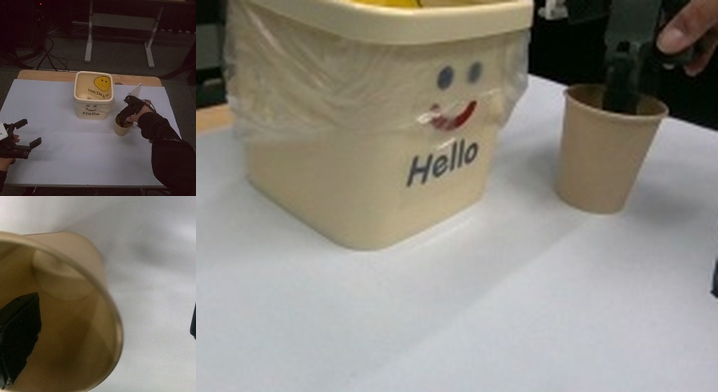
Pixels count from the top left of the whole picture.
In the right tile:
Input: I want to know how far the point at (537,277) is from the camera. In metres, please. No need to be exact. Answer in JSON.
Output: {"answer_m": 0.33}
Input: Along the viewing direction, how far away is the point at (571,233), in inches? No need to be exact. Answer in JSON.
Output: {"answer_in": 15}
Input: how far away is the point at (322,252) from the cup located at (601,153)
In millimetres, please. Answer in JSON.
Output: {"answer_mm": 205}
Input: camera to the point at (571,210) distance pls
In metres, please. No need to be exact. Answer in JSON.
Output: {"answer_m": 0.42}
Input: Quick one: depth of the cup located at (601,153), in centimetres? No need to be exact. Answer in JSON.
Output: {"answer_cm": 39}
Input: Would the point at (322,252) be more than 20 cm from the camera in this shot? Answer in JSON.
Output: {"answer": true}
